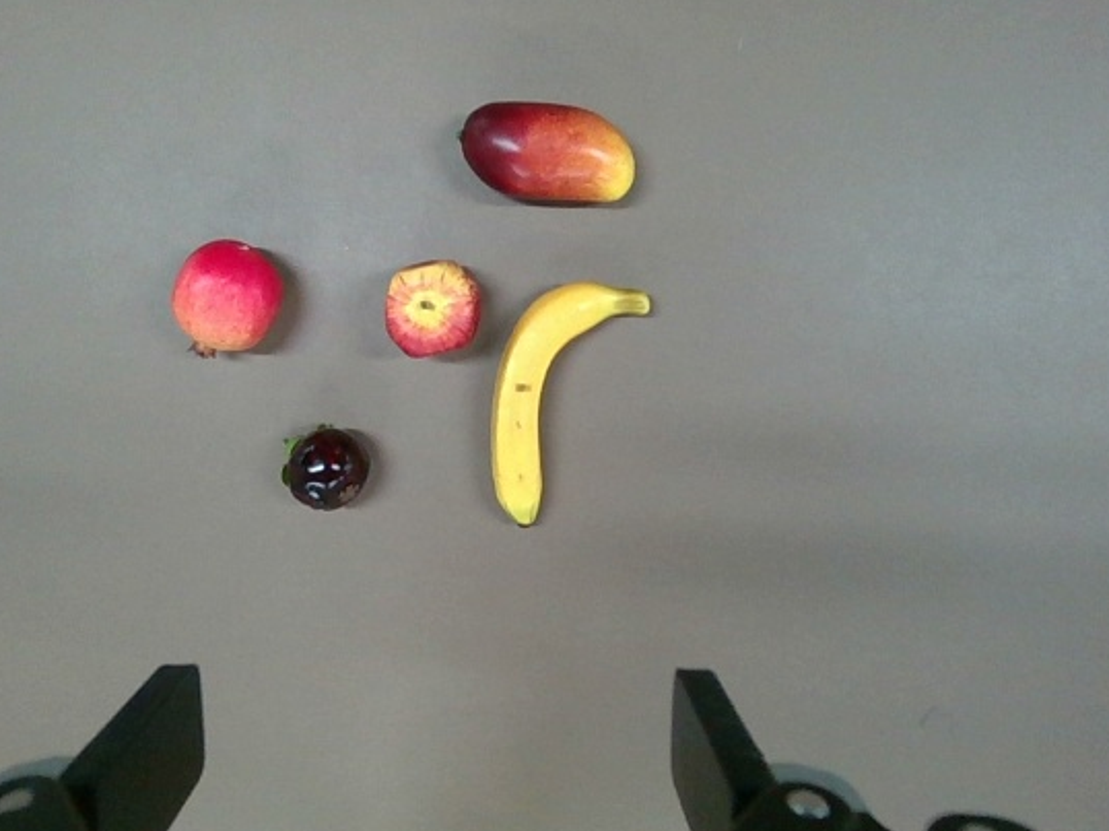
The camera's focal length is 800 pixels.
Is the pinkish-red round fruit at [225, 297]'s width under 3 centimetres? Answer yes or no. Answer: No.
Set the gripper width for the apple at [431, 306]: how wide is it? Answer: About 6 centimetres.
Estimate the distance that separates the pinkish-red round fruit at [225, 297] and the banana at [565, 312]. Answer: About 23 centimetres.
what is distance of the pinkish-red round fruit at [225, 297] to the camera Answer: About 54 centimetres.
